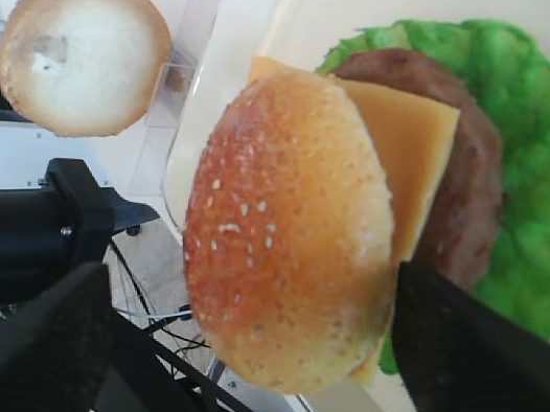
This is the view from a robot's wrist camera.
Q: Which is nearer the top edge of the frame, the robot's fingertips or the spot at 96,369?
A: The robot's fingertips.
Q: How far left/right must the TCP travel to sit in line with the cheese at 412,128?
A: Right by 43 mm.
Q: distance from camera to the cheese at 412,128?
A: ~136 mm.
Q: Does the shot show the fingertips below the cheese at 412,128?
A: Yes.
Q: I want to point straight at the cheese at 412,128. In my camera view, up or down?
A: Up.
